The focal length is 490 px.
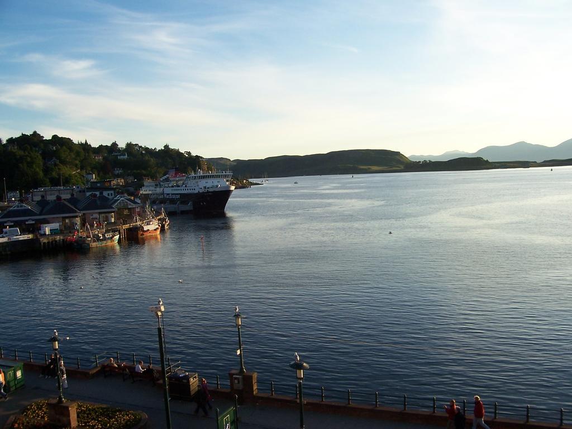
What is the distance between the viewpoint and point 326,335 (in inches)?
1156

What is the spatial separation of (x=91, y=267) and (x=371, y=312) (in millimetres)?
37210

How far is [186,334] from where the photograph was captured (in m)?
31.0

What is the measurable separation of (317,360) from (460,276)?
875 inches

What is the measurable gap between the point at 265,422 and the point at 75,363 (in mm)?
16054

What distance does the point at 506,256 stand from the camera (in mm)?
51625

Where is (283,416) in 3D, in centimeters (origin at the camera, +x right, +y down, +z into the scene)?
(-8, 655, 1580)

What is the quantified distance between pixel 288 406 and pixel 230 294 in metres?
24.7

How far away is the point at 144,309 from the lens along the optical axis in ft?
122

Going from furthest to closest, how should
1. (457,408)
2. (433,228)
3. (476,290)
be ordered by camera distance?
(433,228) → (476,290) → (457,408)

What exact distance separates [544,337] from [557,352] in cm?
209

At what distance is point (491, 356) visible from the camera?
25781 mm

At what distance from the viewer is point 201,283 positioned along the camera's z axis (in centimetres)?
4603

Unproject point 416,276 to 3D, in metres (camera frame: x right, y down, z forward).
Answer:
(11.71, 5.54, 43.84)

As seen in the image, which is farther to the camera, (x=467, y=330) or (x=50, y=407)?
(x=467, y=330)

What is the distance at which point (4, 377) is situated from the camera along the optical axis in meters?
18.1

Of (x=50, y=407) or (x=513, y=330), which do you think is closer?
(x=50, y=407)

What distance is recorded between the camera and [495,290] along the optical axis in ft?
125

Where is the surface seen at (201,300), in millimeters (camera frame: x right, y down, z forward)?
(-6803, 6938, 39250)

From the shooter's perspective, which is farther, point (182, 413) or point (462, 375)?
point (462, 375)

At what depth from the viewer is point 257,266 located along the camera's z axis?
52188mm

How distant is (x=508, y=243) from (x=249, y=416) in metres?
51.8

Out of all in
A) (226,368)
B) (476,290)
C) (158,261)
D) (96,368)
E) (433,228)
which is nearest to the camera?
(96,368)
